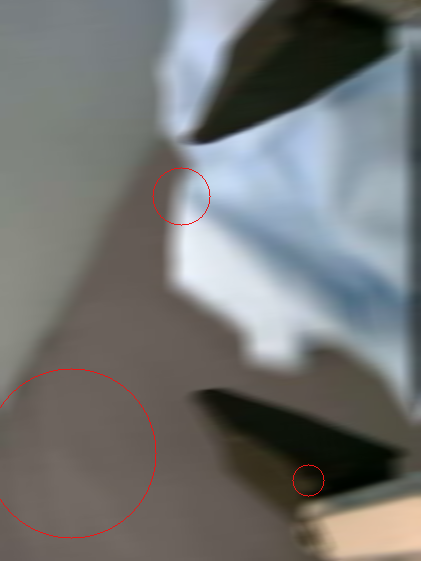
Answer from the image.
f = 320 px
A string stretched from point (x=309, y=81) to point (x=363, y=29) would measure 1.8cm.
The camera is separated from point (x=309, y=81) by 9.3cm.
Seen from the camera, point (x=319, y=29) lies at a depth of 7.5cm.
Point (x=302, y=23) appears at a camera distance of 7.5cm.
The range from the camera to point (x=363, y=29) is 7.7cm.
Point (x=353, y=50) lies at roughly 8.2cm from the camera.
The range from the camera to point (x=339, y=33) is 7.7cm.
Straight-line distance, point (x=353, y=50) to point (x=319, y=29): 1.1cm.
